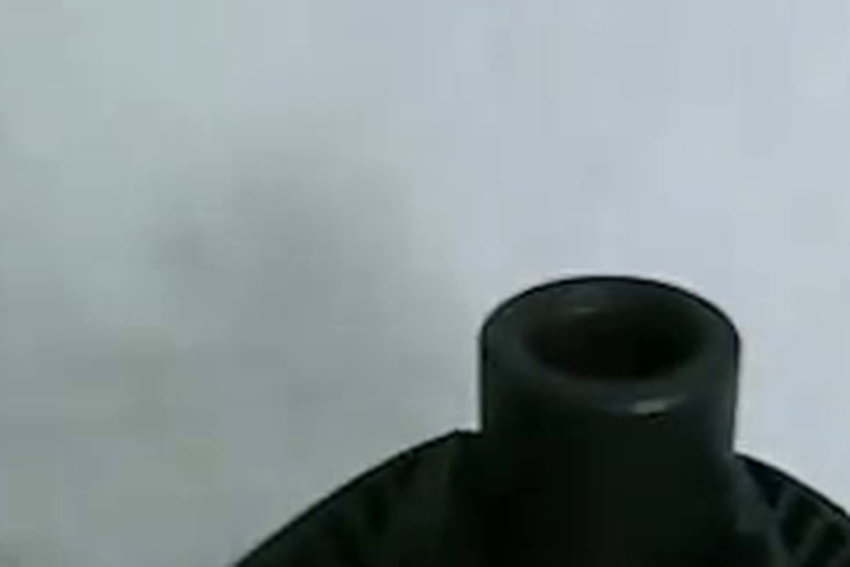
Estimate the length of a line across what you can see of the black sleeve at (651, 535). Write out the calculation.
True span ≈ 2.2 cm
Endpoints: (480, 535), (753, 535)
Span in pixels = 753 - 480 = 273 px
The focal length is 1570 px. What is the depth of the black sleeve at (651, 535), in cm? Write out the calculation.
Depth = focal length × true span / span in pixels = 1570 × 2.2 / 273 = 12.7 cm
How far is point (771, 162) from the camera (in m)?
0.180
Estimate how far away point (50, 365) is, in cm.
17.0
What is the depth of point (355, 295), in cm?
17.4
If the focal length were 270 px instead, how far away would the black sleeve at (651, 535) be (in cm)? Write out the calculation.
Depth = focal length × true span / span in pixels = 270 × 2.2 / 273 = 2.2 cm
